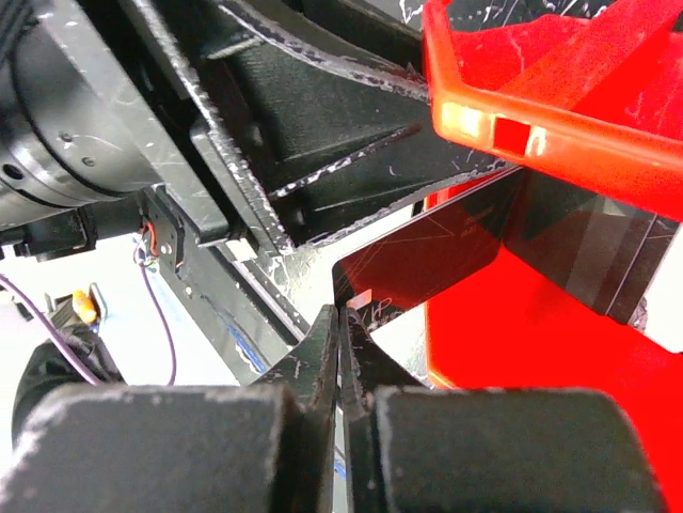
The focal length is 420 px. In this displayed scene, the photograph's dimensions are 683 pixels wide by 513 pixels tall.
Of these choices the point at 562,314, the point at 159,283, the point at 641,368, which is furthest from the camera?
the point at 159,283

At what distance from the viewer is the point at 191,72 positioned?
94mm

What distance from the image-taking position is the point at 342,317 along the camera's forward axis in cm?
13.0

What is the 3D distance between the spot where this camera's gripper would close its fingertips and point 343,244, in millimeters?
141

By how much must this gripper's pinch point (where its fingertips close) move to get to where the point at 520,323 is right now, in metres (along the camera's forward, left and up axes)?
(0.025, -0.075, -0.007)

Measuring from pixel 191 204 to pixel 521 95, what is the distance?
0.302ft

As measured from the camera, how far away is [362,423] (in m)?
0.044

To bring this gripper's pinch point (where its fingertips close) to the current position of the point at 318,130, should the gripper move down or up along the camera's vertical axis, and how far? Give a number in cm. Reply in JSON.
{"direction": "up", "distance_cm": 5.7}

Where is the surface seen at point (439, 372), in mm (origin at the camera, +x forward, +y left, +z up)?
(164, -37, -44)

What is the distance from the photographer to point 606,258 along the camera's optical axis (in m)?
0.156

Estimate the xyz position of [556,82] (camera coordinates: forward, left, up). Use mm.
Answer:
(80, -41, 34)

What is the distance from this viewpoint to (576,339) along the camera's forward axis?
0.163 metres

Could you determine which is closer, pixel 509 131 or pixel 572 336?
pixel 509 131

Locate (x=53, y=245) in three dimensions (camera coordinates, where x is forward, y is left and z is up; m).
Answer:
(0.419, 0.296, 0.016)

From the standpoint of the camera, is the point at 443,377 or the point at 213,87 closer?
the point at 213,87

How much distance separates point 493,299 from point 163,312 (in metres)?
0.509

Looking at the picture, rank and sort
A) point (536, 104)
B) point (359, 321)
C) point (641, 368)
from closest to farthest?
1. point (536, 104)
2. point (359, 321)
3. point (641, 368)

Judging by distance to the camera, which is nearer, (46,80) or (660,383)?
(46,80)

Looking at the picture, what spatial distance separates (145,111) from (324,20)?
64 mm

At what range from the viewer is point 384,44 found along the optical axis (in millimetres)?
135

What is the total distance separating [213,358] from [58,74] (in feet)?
1.405

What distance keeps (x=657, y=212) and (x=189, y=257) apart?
18.11 inches

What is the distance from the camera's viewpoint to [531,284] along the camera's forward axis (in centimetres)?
18.3

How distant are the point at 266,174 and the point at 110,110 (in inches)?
1.63

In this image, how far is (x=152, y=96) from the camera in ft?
0.339

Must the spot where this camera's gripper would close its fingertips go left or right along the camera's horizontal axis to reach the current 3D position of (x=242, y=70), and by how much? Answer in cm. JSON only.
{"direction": "left", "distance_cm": 2.5}

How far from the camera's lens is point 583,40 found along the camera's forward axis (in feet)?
0.297
